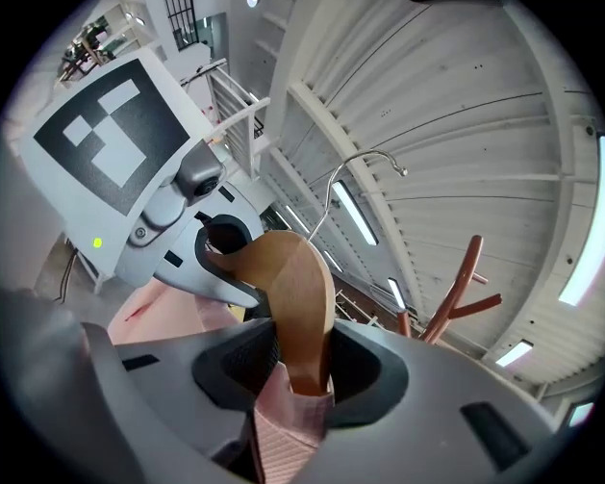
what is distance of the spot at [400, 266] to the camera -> I'd estimate 228 cm.
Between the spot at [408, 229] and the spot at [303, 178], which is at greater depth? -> Looks like the spot at [303, 178].
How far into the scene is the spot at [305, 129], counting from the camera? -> That's 192 cm.
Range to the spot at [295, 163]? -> It's 296 cm away.
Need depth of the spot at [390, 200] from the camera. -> It's roughly 177 cm from the lens.
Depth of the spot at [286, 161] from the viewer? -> 309 cm.
